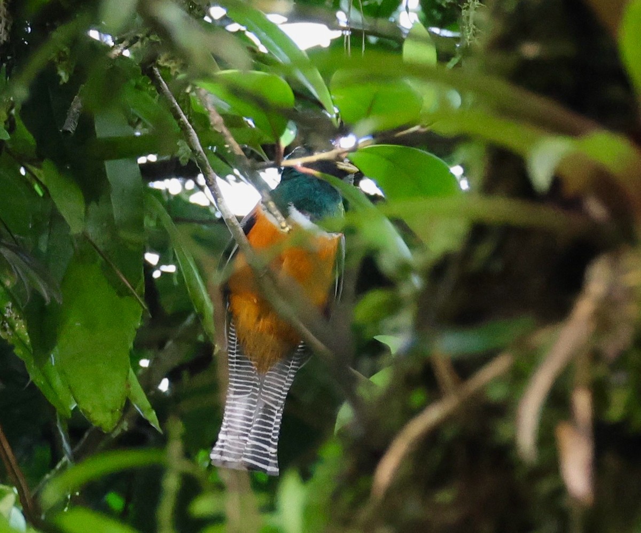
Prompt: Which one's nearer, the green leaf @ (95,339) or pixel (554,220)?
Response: pixel (554,220)

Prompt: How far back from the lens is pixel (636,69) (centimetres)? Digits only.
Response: 47.1

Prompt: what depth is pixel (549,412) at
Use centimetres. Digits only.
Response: 47.3

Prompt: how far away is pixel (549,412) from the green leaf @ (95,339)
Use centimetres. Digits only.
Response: 40.5

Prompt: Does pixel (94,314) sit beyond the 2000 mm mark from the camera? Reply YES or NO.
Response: NO

